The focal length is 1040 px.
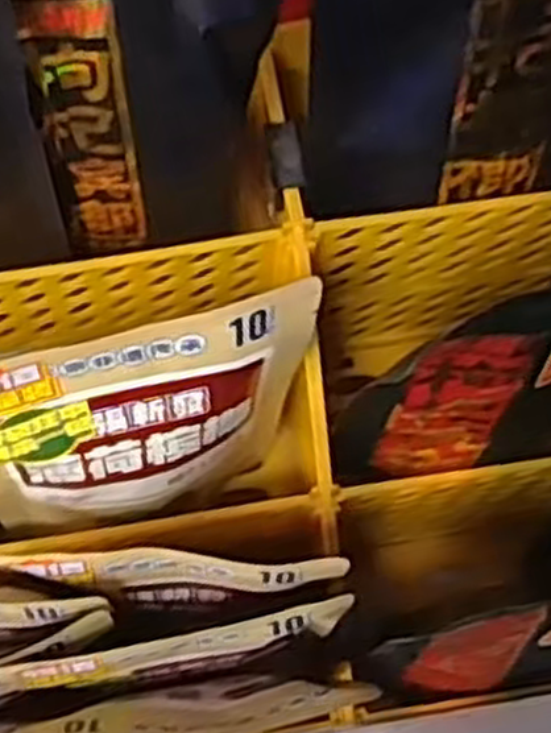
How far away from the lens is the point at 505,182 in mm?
462

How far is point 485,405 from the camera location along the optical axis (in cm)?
43.1

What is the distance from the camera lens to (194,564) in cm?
41.7

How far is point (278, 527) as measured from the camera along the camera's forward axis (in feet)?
1.64

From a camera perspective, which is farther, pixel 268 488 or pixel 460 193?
pixel 268 488

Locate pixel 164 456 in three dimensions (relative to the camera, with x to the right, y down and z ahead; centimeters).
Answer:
(-4.7, 3.9, 43.9)

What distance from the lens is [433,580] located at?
23.88 inches

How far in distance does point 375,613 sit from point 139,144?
32.8 cm

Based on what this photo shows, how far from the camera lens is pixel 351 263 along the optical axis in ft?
1.60

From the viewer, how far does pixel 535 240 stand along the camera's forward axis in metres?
0.50

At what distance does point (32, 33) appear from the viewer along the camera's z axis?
13.74 inches

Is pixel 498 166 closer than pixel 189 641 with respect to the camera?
No

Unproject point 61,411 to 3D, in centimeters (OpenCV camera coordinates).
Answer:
(-8.3, 1.8, 39.8)

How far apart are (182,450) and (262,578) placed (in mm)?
65

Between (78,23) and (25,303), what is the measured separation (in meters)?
0.15

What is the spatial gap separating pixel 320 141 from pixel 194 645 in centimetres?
21.4

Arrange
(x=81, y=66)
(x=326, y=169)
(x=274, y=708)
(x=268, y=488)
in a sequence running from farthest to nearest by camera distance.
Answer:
(x=268, y=488) → (x=326, y=169) → (x=274, y=708) → (x=81, y=66)

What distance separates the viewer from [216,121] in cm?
40.7

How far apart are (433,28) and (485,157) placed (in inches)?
2.72

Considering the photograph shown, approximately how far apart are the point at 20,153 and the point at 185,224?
9.7 cm

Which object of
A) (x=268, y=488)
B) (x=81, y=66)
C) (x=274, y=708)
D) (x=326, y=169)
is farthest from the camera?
(x=268, y=488)

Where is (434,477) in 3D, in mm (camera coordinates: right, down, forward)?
(75, 53, 492)

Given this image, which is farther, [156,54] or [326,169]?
[326,169]
